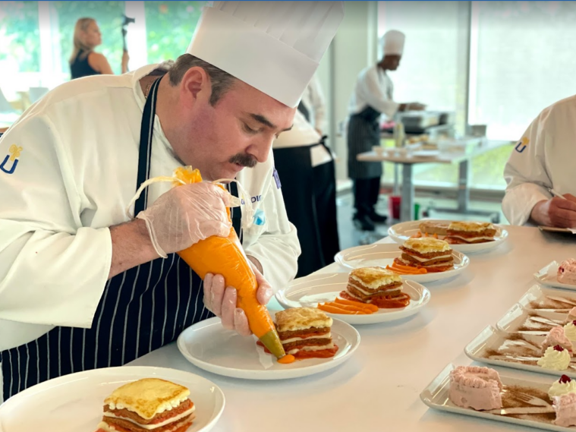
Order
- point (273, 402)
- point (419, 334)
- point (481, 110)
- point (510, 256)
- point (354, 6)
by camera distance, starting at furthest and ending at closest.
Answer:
point (481, 110) → point (354, 6) → point (510, 256) → point (419, 334) → point (273, 402)

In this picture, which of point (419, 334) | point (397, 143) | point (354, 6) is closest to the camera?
point (419, 334)

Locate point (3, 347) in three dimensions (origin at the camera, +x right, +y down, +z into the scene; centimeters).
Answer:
(-66, 31, 151)

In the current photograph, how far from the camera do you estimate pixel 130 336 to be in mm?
1569

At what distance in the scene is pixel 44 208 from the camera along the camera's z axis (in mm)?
1459

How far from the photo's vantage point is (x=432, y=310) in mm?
1705

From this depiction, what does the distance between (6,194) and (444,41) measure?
26.8 ft

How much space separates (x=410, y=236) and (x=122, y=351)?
1253mm

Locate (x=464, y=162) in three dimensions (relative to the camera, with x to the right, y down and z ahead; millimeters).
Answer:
(2001, -601, 7309)

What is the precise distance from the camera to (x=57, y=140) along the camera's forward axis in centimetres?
150

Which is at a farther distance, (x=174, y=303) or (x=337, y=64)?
(x=337, y=64)

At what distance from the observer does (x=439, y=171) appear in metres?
9.15

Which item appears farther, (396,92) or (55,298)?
(396,92)

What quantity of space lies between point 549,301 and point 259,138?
0.86 meters

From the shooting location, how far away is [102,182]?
1.56m

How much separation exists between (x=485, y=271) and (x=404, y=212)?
13.7ft

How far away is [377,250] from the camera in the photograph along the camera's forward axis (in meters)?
2.23

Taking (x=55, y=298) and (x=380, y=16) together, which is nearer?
(x=55, y=298)

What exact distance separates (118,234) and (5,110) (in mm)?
4172

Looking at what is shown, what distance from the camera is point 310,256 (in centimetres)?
405

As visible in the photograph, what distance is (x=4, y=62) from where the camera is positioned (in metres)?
6.59

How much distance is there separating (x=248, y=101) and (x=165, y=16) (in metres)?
6.73

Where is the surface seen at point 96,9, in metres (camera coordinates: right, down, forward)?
(-2.09, -2.25, 7.06)
